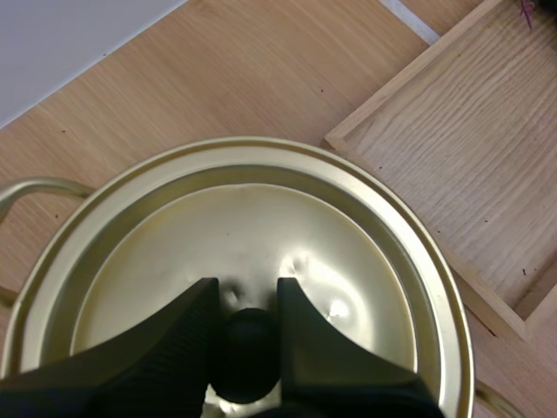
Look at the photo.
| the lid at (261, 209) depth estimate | 5.6 inches |
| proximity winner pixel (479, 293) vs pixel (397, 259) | Pixel (397, 259) |
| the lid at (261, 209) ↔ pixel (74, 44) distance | 7.7 inches |
